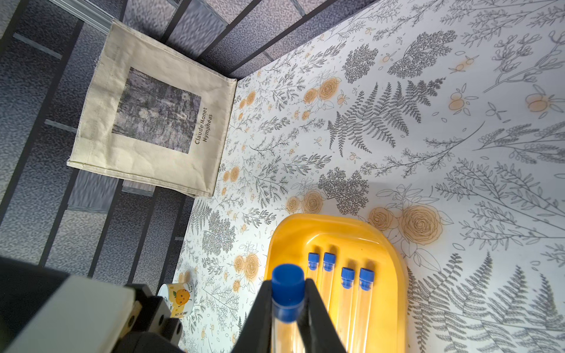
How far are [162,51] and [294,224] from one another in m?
0.58

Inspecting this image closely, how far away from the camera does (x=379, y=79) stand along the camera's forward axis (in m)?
0.29

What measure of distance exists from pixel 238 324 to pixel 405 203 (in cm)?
34.7

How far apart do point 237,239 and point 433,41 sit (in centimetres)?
45.1

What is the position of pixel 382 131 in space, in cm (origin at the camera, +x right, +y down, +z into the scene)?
(13.2, -5.8, 26.9)

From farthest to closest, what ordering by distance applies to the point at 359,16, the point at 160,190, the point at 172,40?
the point at 160,190 > the point at 172,40 > the point at 359,16

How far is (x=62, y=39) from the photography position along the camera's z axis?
48.8 cm

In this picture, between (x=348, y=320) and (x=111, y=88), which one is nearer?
(x=348, y=320)

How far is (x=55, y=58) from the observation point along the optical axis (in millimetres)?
480

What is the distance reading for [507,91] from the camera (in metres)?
0.19

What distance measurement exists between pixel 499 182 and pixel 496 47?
13.7 centimetres

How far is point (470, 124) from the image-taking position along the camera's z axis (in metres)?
0.21

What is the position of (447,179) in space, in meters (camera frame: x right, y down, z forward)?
(0.171, 0.002, 0.208)

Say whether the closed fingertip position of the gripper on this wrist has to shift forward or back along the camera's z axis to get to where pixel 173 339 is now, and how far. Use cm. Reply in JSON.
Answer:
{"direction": "forward", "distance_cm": 5.1}

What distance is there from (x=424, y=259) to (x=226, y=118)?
57.0 centimetres

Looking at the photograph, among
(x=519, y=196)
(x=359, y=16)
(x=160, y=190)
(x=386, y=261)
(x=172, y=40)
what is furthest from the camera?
(x=160, y=190)

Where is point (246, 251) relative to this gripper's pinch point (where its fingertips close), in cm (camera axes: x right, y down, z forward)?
(-8.0, 8.8, 30.6)

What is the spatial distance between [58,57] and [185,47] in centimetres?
29.1

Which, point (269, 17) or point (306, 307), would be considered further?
point (269, 17)

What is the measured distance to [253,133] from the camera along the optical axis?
49.3 centimetres

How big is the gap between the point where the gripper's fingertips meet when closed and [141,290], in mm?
111

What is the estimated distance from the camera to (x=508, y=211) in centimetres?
17.3

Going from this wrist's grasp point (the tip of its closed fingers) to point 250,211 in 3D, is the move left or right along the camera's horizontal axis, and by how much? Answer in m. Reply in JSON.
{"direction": "left", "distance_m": 0.075}

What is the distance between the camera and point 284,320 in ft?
0.27

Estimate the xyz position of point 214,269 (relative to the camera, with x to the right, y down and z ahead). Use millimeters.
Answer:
(-166, 201, 464)

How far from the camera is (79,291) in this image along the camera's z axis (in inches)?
2.60
